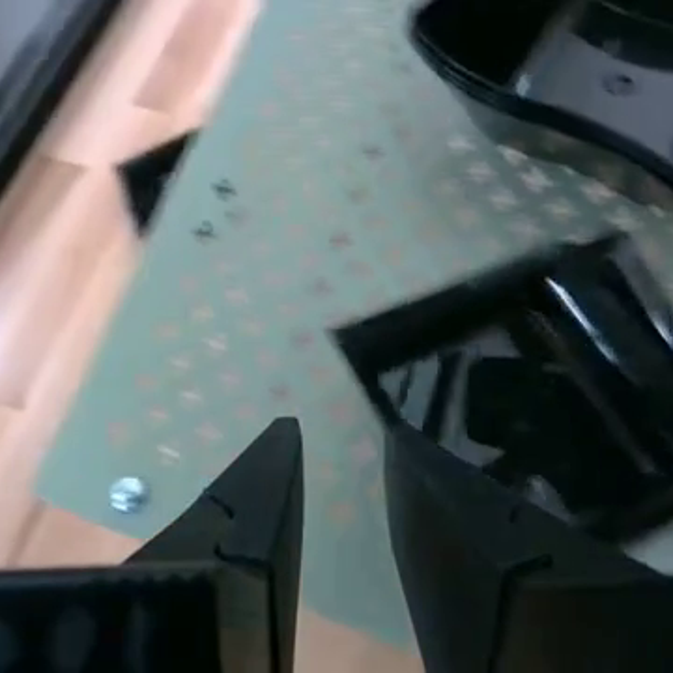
### fingertips—the square black mini plate at 569,404 distance?
~5.7 cm

